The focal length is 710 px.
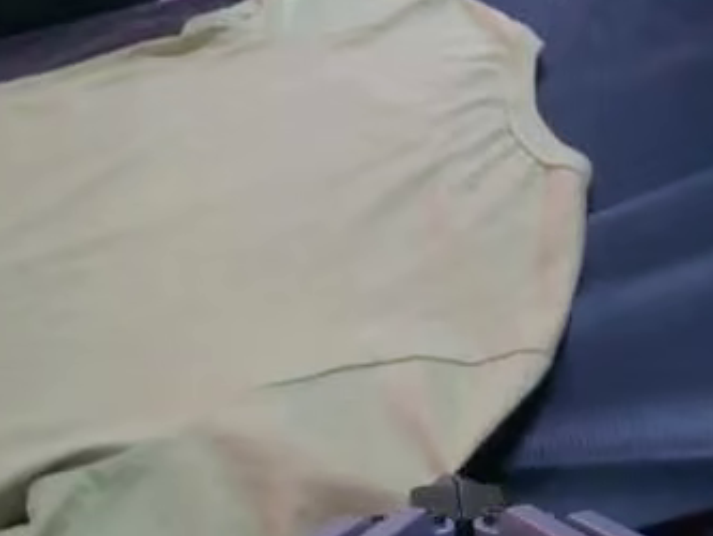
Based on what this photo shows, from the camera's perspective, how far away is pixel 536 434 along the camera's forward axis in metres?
0.264

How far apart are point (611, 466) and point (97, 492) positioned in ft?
0.667

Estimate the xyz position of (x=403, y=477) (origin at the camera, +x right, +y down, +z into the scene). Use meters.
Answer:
(0.018, 0.078, 0.258)

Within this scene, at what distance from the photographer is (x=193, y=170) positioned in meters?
0.473

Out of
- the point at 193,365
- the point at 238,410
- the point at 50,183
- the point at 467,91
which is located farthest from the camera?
the point at 50,183

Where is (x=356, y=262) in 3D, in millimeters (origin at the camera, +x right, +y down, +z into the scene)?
(1, -2, 362)

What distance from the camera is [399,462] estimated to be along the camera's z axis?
0.867 feet

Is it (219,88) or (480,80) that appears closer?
(480,80)

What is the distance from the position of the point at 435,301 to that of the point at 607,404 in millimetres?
95

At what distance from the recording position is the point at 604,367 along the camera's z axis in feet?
0.912

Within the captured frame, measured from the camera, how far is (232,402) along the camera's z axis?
1.022 ft

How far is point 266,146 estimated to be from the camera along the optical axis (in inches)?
18.47

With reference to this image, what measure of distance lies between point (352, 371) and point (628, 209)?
0.158 m

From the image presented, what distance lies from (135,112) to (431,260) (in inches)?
12.23

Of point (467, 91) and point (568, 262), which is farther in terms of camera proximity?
point (467, 91)

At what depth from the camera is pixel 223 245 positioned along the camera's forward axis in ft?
1.327

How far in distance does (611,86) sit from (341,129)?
16.8 cm

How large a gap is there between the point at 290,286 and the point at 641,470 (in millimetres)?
193

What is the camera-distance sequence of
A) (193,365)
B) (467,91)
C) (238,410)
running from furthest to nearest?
(467,91) > (193,365) > (238,410)

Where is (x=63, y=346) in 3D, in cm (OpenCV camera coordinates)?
(-15.2, 4.1, 37.9)

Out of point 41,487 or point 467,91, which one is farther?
point 467,91

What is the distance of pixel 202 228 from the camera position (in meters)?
0.423

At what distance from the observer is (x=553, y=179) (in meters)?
0.367
